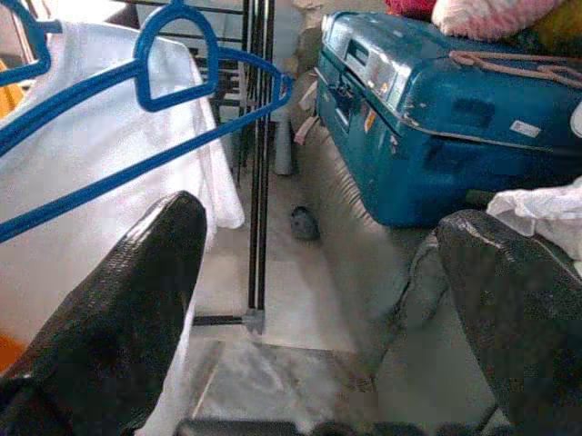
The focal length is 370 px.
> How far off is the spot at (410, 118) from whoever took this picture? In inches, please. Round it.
around 21 in
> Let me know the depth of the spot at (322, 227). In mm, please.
around 1060 mm
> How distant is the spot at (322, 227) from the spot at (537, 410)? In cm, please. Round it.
around 99 cm
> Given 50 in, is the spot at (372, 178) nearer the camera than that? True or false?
true
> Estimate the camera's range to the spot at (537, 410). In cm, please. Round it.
around 7 cm
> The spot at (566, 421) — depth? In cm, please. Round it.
around 6 cm
